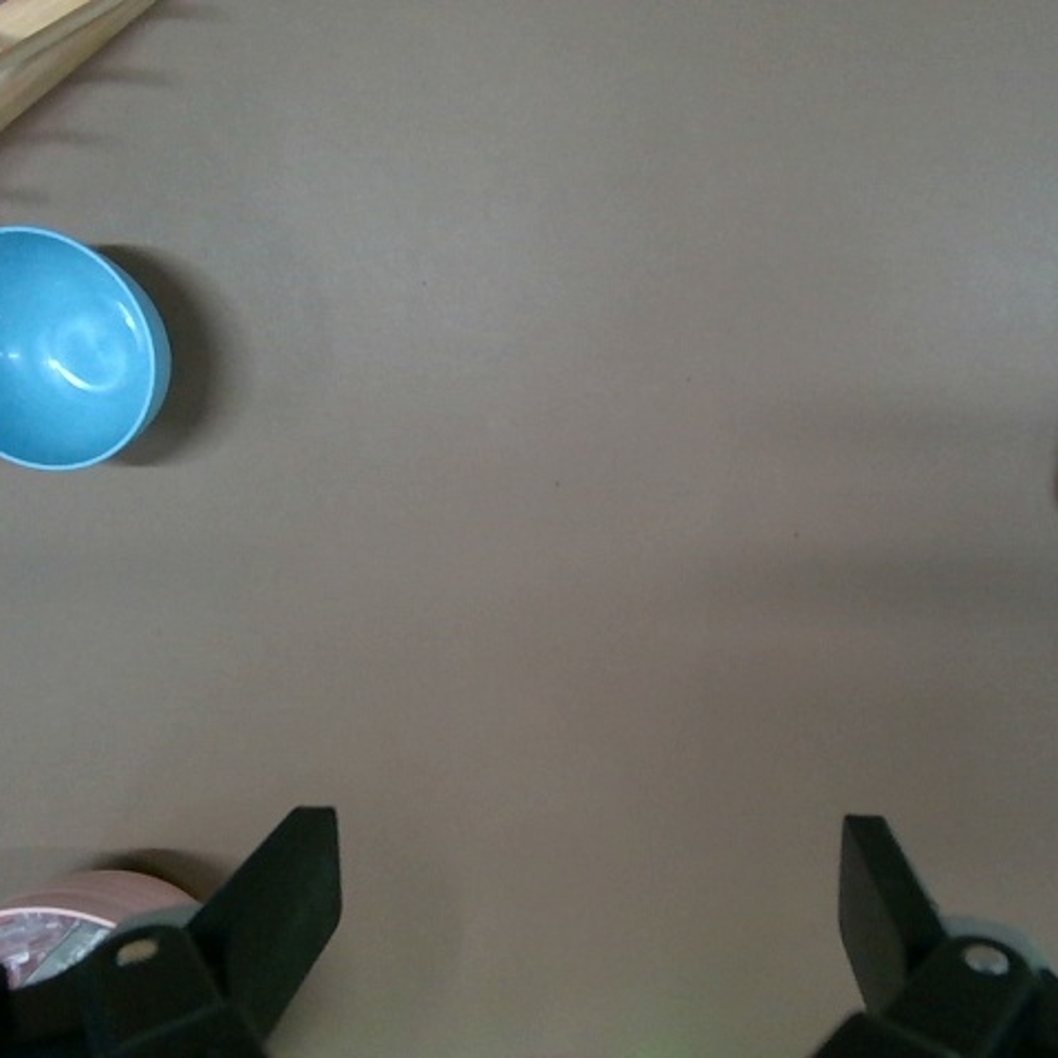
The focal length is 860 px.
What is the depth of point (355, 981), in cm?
62.2
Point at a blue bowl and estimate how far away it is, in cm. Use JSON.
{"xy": [49, 340], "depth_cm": 50.6}
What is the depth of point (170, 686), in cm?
57.1
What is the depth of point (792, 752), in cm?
58.2
